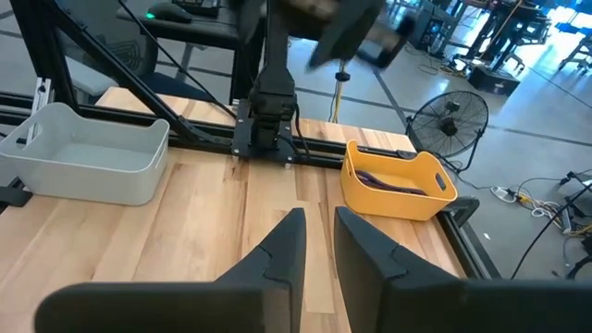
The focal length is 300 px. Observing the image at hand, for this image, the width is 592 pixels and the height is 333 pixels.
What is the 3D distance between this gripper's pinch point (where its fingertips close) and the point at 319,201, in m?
0.456

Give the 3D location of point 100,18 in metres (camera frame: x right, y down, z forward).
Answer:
(-0.789, -0.614, 1.212)

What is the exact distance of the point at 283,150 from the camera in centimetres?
60.4

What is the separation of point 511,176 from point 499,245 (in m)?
0.925

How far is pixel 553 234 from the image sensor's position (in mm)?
2006

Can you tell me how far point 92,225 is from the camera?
42.3 cm

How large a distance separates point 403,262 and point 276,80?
1.608ft

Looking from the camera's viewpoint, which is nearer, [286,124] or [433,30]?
[286,124]

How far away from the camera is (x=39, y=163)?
0.391 metres

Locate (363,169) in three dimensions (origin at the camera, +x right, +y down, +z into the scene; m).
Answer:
(0.153, 0.003, 0.647)

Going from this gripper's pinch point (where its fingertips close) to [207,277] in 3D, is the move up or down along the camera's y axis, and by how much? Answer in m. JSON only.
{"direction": "down", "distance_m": 0.130}

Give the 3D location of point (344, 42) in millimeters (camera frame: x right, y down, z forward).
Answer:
(41, -100, 237)

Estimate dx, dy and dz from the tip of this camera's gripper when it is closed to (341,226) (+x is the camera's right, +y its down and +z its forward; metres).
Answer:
(0.004, -0.001, -0.018)

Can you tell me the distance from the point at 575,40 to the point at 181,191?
627.5cm

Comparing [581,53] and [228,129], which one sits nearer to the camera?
[228,129]

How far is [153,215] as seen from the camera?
0.458 meters

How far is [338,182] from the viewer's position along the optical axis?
61.2 cm

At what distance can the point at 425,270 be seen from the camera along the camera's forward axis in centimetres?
6.2

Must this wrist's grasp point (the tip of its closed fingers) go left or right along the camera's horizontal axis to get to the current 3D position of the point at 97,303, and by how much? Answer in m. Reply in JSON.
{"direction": "left", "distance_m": 0.033}

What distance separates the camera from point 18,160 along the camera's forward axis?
0.388 m

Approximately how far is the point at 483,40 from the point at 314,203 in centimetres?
441.5

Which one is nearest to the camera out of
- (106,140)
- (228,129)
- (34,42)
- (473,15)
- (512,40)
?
(34,42)

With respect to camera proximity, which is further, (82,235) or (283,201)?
(283,201)

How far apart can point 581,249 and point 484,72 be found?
8.063 feet

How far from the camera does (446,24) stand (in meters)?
4.186

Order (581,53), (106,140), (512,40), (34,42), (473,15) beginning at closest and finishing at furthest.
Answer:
1. (34,42)
2. (106,140)
3. (512,40)
4. (473,15)
5. (581,53)

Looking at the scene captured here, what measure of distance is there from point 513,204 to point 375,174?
2.085 m
